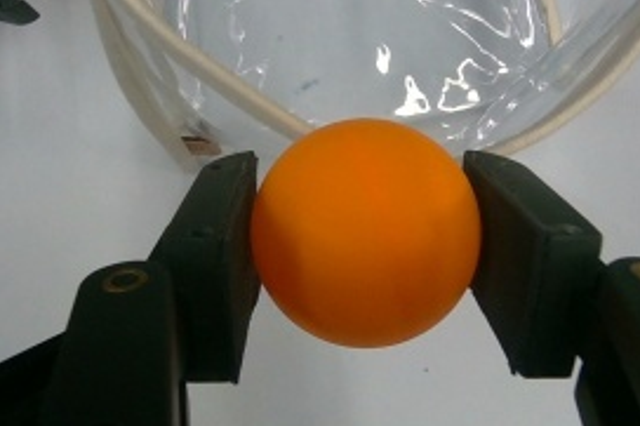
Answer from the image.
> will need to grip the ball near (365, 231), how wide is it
4.2 centimetres wide.
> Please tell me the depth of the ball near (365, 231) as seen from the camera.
8.8 centimetres, roughly.
